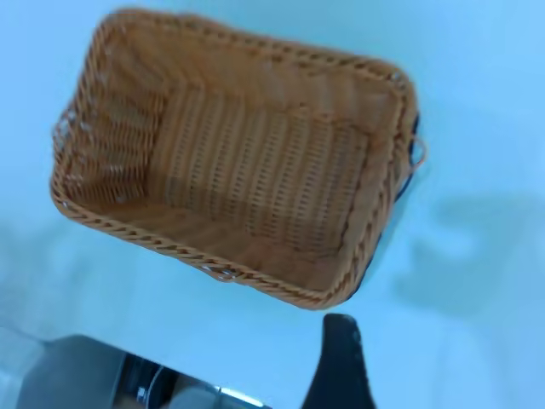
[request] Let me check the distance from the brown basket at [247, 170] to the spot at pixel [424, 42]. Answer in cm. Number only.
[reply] 22.5
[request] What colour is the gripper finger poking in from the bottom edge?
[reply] The gripper finger is black.
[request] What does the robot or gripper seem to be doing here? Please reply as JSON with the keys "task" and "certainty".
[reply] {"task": "possibly reaching towards or moving over an empty container on a pale surface", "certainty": "low"}
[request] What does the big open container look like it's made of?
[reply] Woven wicker or a wicker-like material
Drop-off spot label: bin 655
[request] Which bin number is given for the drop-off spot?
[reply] Bin 655
